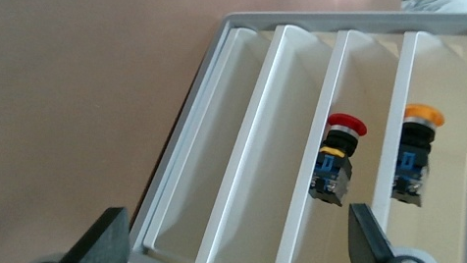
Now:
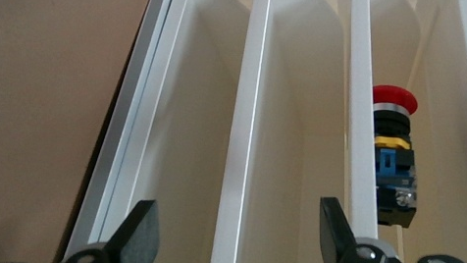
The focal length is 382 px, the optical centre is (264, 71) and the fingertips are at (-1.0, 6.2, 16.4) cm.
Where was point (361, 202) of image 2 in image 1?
[300, 185]
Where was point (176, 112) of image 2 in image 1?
[221, 112]
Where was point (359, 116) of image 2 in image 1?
[313, 132]
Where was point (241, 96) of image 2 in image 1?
[250, 111]
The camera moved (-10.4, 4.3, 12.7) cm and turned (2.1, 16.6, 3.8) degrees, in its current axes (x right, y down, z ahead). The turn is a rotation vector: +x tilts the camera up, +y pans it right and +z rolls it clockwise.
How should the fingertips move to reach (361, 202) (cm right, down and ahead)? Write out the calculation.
In image 1: (300, 185)
Lens distortion: small
With the camera's turn undone = (300, 185) rotated by (-2.1, -16.6, -3.8) degrees = (196, 203)
Disparity in x = 196 − 361 = -165 px
Pixels from centre = 196 − 264 = -68 px
Depth = (focal length × move right − pixels from centre × move ahead) / disparity = (382 × (-10.4) − (-68) × 12.7) / (-165) = (-3972.8 − (-863.6)) / (-165) = -3109.2 / (-165) = 18.8 cm
Right of the camera = (x − centre x) × depth / focal length = (361 − 264) × 18.8 / 382 = 4.8 cm
Down from the camera = (y − centre y) × depth / focal length = (202 − 71) × 18.8 / 382 = 6.4 cm
Offset = (right, down, depth) − fingertips = (4.8, 6.4, 18.8) − (-1.0, 6.2, 16.4) = (5.8, 0.2, 2.4) cm
Between the fingers? no
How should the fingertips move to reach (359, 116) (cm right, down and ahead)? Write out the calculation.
In image 1: (313, 132)
Lens distortion: small
With the camera's turn undone = (313, 132) rotated by (-2.1, -16.6, -3.8) degrees = (206, 147)
Disparity in x = 206 − 359 = -153 px
Pixels from centre = 206 − 264 = -58 px
Depth = (focal length × move right − pixels from centre × move ahead) / disparity = (382 × (-10.4) − (-58) × 12.7) / (-153) = (-3972.8 − (-736.6)) / (-153) = -3236.2 / (-153) = 21.2 cm
Right of the camera = (x − centre x) × depth / focal length = (359 − 264) × 21.2 / 382 = 5.3 cm
Down from the camera = (y − centre y) × depth / focal length = (116 − 71) × 21.2 / 382 = 2.5 cm
Offset = (right, down, depth) − fingertips = (5.3, 2.5, 21.2) − (-1.0, 6.2, 16.4) = (6.3, -3.7, 4.8) cm
Between the fingers? no
